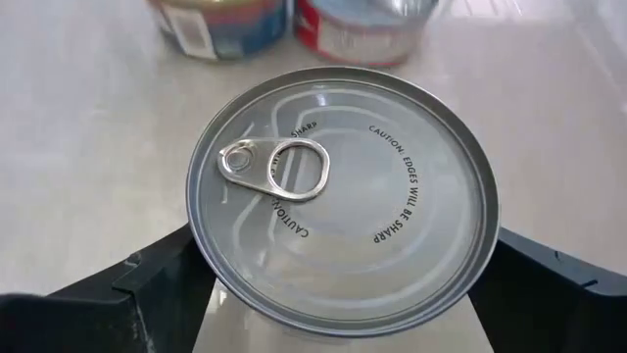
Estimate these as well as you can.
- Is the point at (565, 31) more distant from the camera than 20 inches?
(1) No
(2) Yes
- (1) No
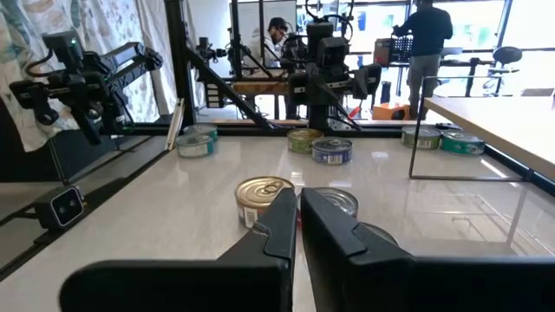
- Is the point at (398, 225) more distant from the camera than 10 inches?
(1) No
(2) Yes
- (2) Yes
